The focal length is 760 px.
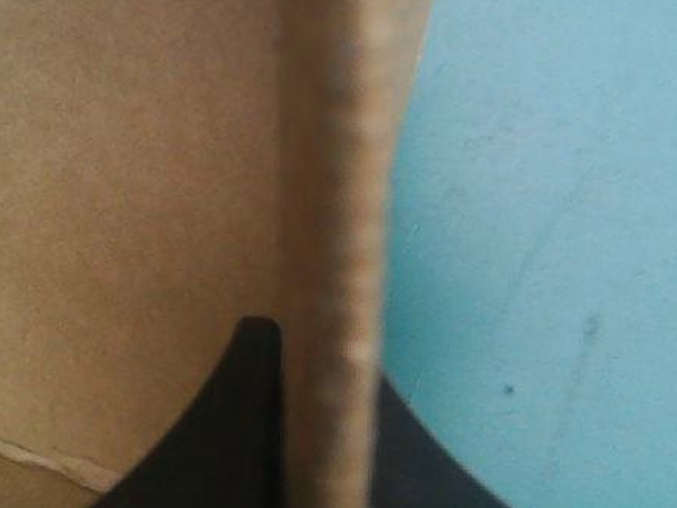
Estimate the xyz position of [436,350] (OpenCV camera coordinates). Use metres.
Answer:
(0.036, 0.035, 0.293)

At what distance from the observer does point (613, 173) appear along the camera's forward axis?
0.291 meters

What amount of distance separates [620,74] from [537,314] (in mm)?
96

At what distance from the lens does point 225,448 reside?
8.3 cm

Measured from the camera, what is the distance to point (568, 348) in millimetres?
291

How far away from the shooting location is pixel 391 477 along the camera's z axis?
0.080m

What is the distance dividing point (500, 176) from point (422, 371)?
7.9 cm

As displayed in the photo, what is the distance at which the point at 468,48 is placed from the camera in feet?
0.964

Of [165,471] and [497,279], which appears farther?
[497,279]

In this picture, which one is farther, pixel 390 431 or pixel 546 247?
pixel 546 247

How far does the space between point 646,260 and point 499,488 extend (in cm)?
9.9

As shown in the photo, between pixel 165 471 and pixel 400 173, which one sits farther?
pixel 400 173

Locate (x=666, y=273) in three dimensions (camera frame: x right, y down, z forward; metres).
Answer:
(0.119, 0.006, 0.290)

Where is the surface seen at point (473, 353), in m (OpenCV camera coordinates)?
(0.050, 0.036, 0.292)

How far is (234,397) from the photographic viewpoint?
9.4 cm

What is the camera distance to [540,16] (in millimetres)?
293

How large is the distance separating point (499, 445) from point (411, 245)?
0.078 m

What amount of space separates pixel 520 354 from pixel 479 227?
1.92 inches

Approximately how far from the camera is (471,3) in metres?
0.294

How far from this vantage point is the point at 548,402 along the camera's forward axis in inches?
11.45

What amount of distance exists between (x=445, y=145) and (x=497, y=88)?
0.098 ft
